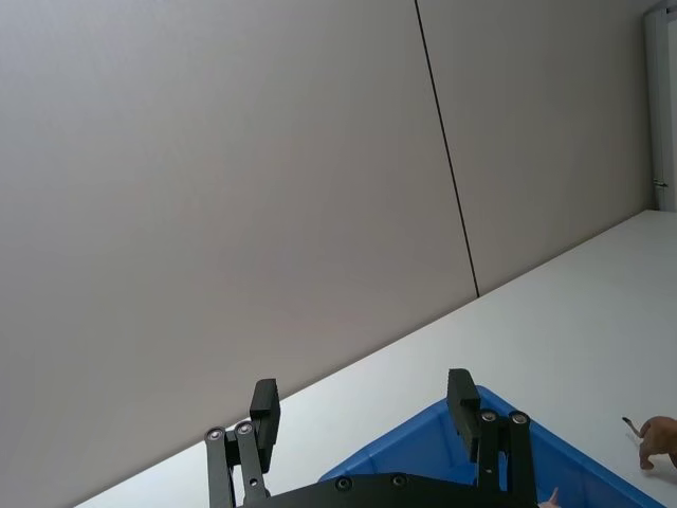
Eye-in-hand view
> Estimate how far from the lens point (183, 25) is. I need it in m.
0.463
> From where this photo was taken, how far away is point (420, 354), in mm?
587
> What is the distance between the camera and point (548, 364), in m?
0.490
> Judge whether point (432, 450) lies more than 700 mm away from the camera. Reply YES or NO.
NO
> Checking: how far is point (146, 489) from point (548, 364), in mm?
493
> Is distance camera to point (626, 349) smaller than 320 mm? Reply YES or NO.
NO
